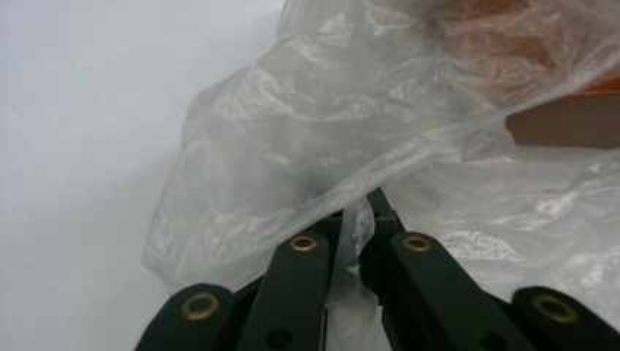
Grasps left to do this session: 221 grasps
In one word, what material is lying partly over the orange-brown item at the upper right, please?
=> Plastic
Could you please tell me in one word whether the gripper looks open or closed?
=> Closed
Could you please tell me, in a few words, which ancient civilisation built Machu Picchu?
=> The Inca civilisation
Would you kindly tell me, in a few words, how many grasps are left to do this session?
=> 221 grasps
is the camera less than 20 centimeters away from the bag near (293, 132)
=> Yes
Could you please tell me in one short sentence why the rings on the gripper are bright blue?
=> The rings on the gripper are actually brass-coloured, not bright blue.
